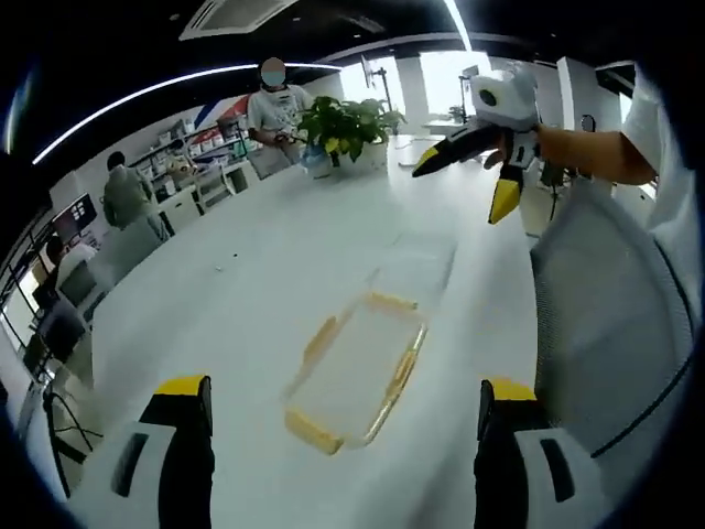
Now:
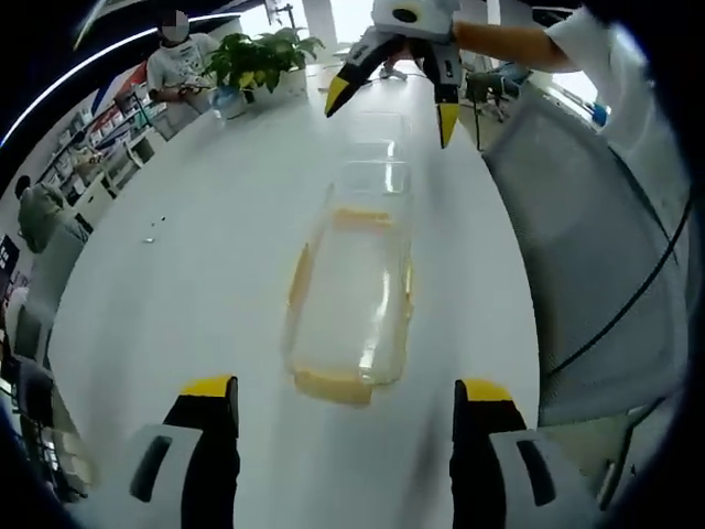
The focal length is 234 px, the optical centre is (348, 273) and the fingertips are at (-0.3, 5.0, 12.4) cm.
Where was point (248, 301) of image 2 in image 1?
[276, 346]
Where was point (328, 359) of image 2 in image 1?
[315, 411]
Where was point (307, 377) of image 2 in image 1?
[294, 417]
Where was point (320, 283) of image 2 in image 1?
[335, 350]
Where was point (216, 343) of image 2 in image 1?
[239, 368]
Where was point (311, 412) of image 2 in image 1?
[292, 446]
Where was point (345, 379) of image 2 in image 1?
[323, 430]
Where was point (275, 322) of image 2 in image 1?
[289, 370]
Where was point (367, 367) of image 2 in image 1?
[343, 427]
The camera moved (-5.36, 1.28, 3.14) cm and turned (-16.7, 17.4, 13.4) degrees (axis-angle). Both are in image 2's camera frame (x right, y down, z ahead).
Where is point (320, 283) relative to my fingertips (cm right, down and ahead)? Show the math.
Match in image 1: (335, 350)
Lens distortion: small
Without the rotation = (335, 350) rotated by (16.7, -17.4, -13.4) degrees = (274, 291)
Shift in x = 274 − 320 = -46 px
Pixels from centre = 274 − 348 = -74 px
Depth = (focal length × move right − pixels from centre × move ahead) ÷ shift = (234 × (-5.36) − (-74) × 3.14) ÷ (-46) = (-1254.24 − (-232.36)) ÷ (-46) = -1021.88 ÷ (-46) = 22.2 cm
Right of the camera = (x − centre x) × depth ÷ focal length = (320 − 348) × 22.2 ÷ 234 = -2.7 cm
Down from the camera = (y − centre y) × depth ÷ focal length = (283 − 273) × 22.2 ÷ 234 = 0.9 cm
From the fingertips = (right, down, depth) − fingertips = (-2.7, 0.9, 22.2) − (-0.3, 5.0, 12.4) = (-2.4, -4.1, 9.8) cm
Would closing now pinch that exact spot? no
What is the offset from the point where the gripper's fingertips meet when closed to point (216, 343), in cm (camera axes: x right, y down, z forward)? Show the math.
Match in image 1: (239, 368)
Lens distortion: too large to triangulate
Depth ≈ 20.7 cm
Right of the camera ≈ -13.8 cm
Down from the camera ≈ 7.3 cm
From the fingertips = (right, down, depth) − fingertips = (-13.8, 7.3, 20.7) − (-0.3, 5.0, 12.4) = (-13.5, 2.3, 8.3) cm
Would closing now pinch that exact spot? no
